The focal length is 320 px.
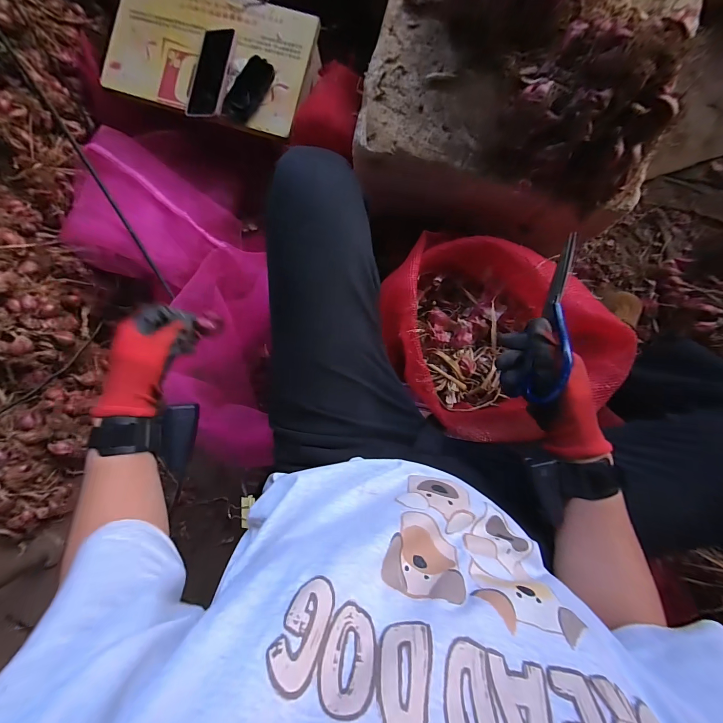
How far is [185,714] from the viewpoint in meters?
0.130

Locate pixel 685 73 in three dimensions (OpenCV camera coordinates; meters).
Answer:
(0.862, -0.766, 0.865)

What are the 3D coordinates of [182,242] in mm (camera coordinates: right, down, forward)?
(-384, -254, 695)

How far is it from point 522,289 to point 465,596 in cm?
44.0

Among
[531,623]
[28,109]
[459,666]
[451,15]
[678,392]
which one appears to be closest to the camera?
[459,666]

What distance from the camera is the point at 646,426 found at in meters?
0.809

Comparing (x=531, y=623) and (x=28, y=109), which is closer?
(x=531, y=623)

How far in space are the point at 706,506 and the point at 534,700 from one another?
942mm

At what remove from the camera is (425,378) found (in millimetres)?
501

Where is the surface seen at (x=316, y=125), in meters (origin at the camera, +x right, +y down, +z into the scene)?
(-0.081, -0.427, 0.587)

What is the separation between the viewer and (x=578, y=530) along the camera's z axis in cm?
34.8

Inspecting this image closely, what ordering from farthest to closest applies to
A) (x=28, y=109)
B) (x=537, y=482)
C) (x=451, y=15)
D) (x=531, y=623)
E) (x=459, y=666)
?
(x=28, y=109) > (x=451, y=15) > (x=537, y=482) > (x=531, y=623) > (x=459, y=666)

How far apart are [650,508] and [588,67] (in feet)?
3.060

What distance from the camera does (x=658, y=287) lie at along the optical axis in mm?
834

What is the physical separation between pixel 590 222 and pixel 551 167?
14.8 cm

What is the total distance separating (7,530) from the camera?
2.449 ft

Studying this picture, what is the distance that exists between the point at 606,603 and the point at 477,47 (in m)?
0.725

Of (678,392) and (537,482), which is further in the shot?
(678,392)

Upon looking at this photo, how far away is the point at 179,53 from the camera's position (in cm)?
65.8

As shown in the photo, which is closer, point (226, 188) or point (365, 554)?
point (365, 554)

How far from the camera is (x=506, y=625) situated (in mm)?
201

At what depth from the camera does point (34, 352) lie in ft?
2.350

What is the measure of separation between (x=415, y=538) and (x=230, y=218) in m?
0.737
